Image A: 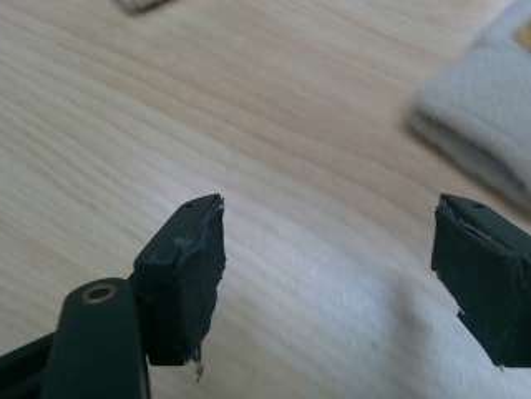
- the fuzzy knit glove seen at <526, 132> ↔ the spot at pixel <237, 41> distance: 15 centimeters.
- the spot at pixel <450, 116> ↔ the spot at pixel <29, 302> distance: 18 centimeters.
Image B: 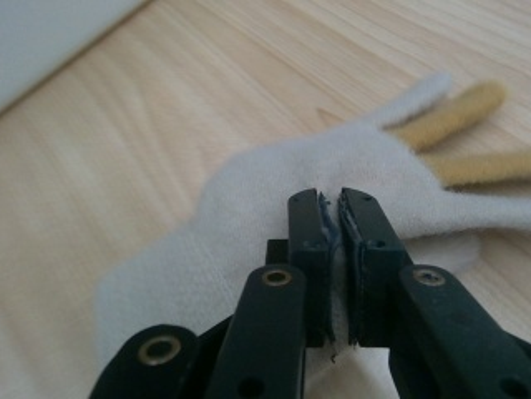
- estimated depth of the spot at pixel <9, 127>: 20 centimeters.
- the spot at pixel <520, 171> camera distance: 12 centimeters.
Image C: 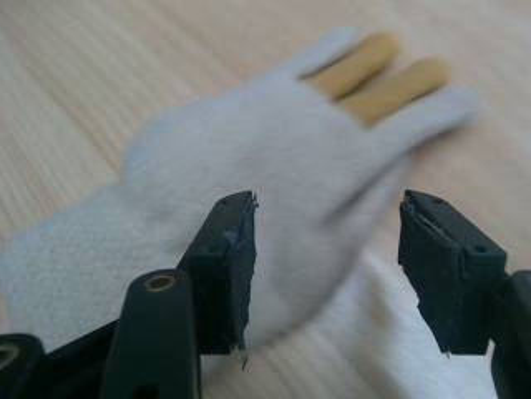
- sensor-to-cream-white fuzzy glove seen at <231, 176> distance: 13 centimeters.
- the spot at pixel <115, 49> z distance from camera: 20 centimeters.
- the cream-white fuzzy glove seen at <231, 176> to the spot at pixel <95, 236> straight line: 6 centimeters.
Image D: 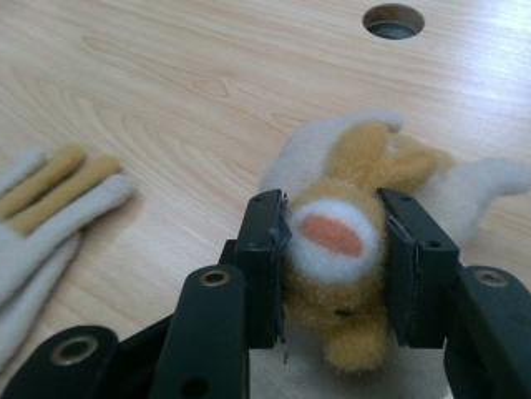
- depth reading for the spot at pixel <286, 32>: 29 centimeters.
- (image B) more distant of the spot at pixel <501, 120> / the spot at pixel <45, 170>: The spot at pixel <45, 170>.
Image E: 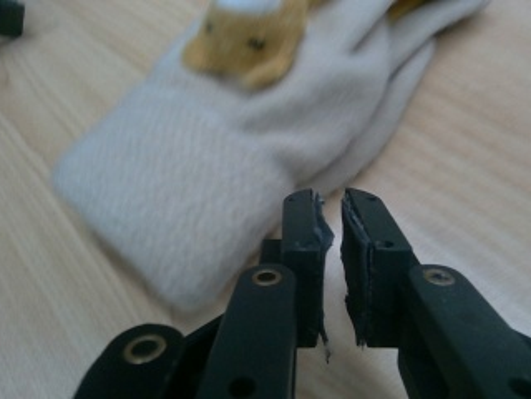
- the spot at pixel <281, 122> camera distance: 12 centimeters.
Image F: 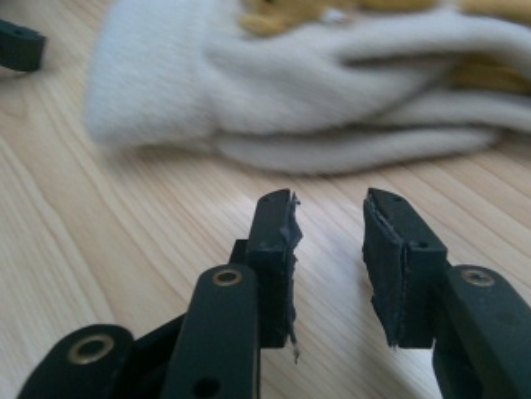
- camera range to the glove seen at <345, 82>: 12 centimeters.
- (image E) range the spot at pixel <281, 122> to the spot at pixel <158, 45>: 13 centimeters.
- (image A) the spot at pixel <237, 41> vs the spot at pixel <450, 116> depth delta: 6 centimeters.
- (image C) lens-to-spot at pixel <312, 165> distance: 13 centimeters.
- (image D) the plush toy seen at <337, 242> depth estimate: 9 centimeters.
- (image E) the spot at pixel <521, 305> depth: 11 centimeters.
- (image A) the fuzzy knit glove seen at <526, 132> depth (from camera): 13 centimeters.
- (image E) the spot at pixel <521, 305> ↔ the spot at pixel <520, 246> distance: 2 centimeters.
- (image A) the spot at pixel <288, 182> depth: 15 centimeters.
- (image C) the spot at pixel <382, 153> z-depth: 14 centimeters.
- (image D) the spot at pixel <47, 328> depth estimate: 19 centimeters.
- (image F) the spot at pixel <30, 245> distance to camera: 15 centimeters.
